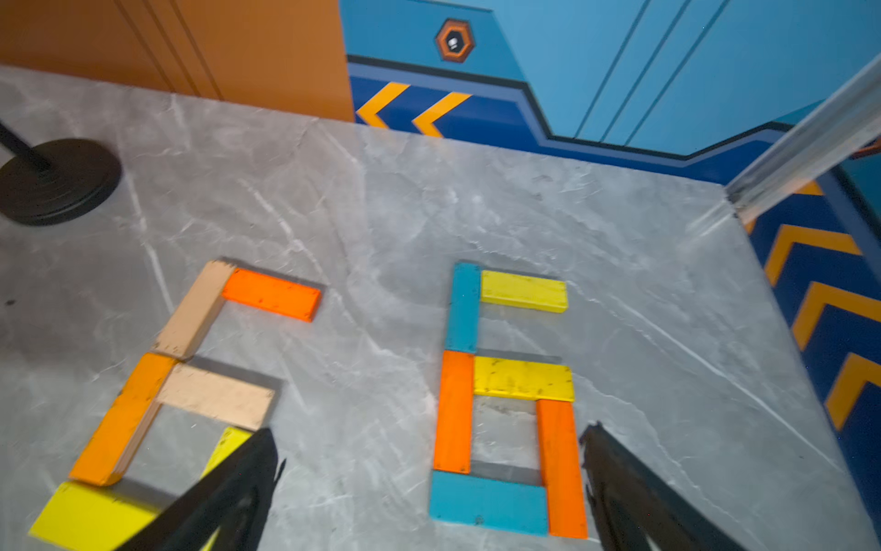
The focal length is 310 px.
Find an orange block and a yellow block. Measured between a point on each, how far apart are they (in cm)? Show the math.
Orange block: pixel (255, 289), depth ≈ 30.1 cm
Yellow block: pixel (503, 377), depth ≈ 28.0 cm
Offset across the image ≈ 24.7 cm
Depth offset = 30.1 - 28.0 = 2.1 cm
Total distance = √(offset across the image² + depth offset²) = √(24.7² + 2.1²) = 24.8 cm
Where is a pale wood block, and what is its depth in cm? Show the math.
Position in the image: (224, 398)
Edge pixels: (165, 381), (267, 411)
Size in pixels = √((267 - 165)² + (411 - 381)²) = 106 px
True size ≈ 8.9 cm
Distance = focal length · true size / size in pixels = 310 · 8.9 / 106 = 26.0 cm
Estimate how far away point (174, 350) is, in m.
0.27
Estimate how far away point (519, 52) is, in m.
0.36
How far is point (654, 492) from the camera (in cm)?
6.8
